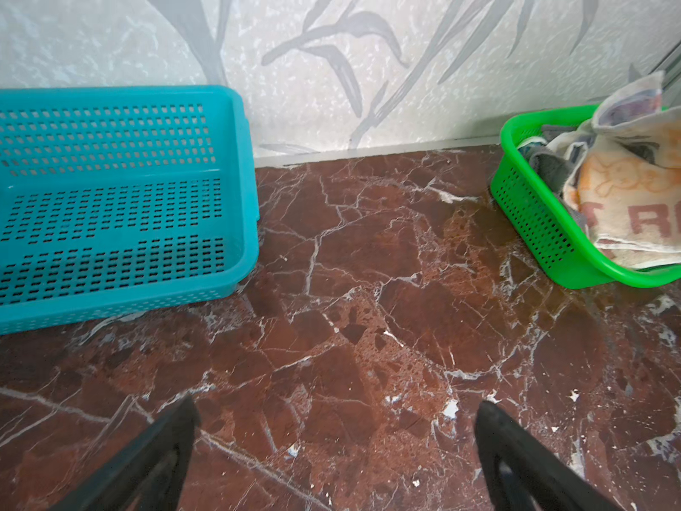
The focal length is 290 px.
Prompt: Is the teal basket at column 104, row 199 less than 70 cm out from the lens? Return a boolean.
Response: true

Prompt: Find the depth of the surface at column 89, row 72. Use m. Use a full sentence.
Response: Relative to the camera, the surface at column 89, row 72 sits at a depth of 0.323 m.

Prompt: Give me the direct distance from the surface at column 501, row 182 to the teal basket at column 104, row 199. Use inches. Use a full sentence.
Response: The distance separating the surface at column 501, row 182 and the teal basket at column 104, row 199 is roughly 22.6 in.

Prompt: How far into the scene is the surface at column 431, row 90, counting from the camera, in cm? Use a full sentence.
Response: The estimated depth of the surface at column 431, row 90 from the camera is 47.6 cm.

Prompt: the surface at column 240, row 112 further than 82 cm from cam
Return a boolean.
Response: false

